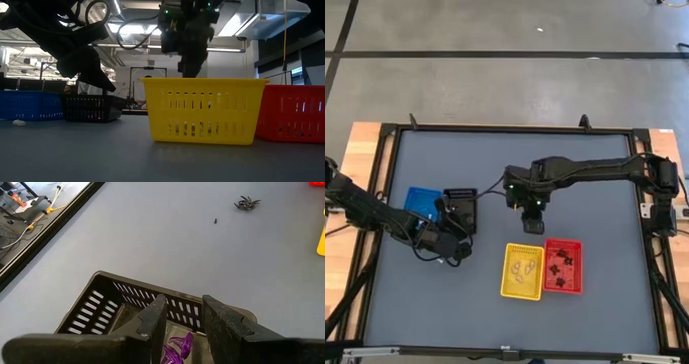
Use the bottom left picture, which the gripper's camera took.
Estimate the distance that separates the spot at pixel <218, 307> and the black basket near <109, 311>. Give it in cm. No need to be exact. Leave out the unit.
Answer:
14
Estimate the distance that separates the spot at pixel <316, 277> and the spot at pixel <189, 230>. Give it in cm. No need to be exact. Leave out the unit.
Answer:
16
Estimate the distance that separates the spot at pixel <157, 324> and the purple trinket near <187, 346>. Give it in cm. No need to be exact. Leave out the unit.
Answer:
10
